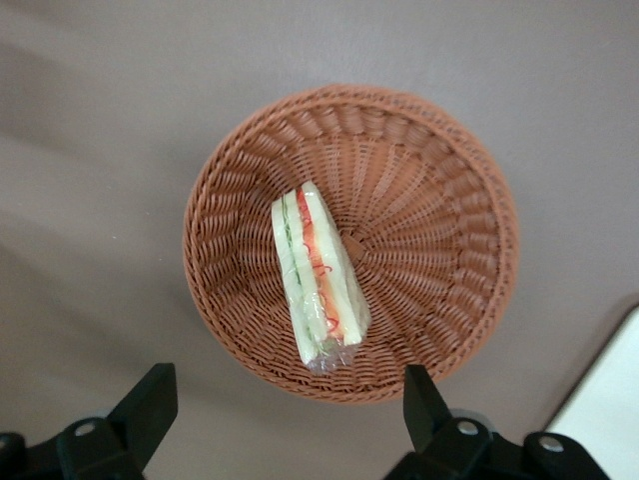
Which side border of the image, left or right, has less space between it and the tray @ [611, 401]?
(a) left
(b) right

b

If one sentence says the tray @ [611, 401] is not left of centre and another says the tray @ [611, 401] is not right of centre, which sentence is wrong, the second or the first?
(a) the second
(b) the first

a

